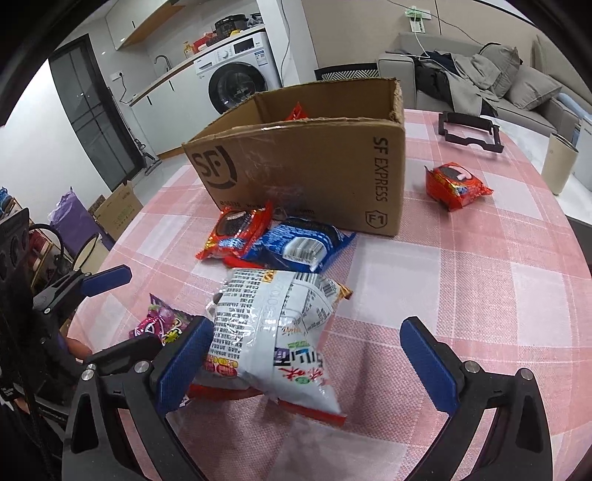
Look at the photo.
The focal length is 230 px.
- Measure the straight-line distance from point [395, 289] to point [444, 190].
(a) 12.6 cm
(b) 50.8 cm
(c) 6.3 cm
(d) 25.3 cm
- a
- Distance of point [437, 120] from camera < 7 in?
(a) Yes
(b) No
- b
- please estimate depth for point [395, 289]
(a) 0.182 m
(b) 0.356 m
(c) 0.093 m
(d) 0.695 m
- a
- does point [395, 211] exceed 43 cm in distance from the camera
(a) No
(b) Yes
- a
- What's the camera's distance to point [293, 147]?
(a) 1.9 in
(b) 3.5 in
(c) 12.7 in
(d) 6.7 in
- d
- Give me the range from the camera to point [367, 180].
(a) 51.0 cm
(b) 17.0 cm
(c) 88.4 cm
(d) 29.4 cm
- b
